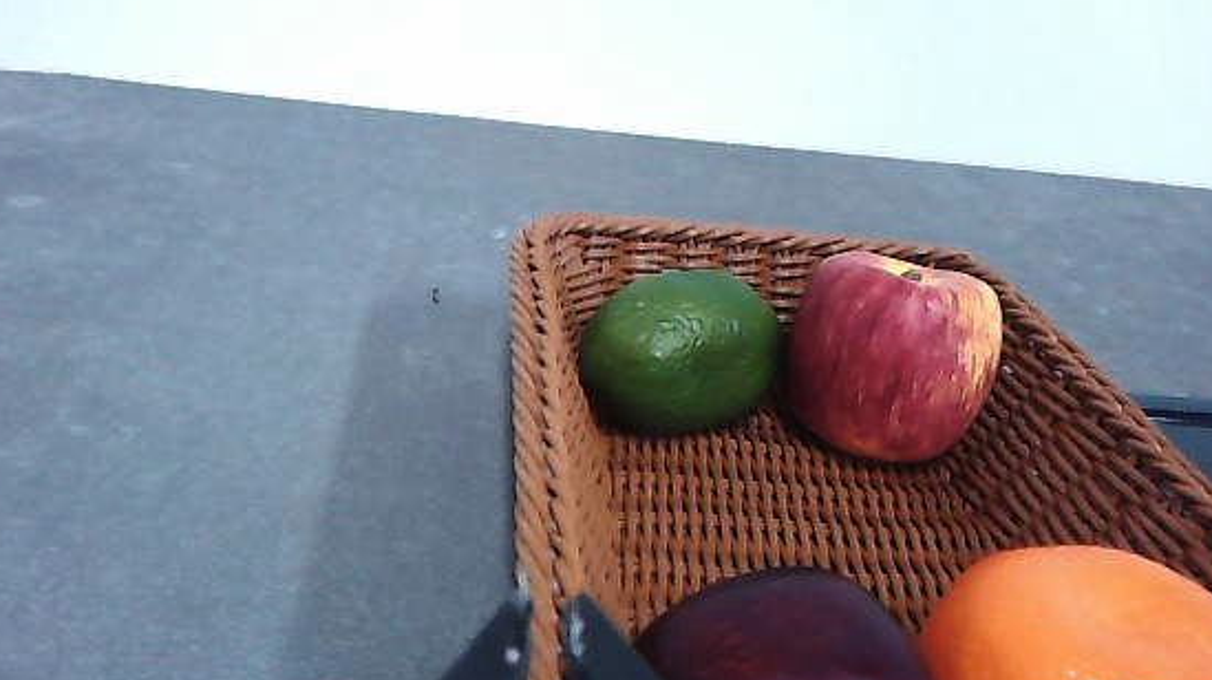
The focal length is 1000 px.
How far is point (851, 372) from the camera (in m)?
0.338
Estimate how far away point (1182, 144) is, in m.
0.747
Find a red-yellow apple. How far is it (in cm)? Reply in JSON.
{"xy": [895, 338], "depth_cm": 32.9}
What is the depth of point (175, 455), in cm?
34.5
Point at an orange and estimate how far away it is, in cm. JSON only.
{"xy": [1082, 663], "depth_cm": 20.8}
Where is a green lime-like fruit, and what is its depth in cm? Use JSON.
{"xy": [678, 349], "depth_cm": 33.5}
